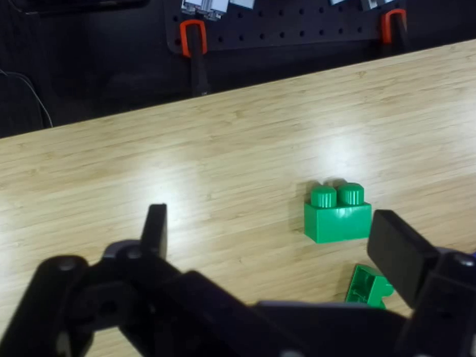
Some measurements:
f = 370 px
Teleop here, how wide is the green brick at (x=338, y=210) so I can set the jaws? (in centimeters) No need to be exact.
7 centimeters

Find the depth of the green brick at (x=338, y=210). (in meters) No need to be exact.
0.40 meters

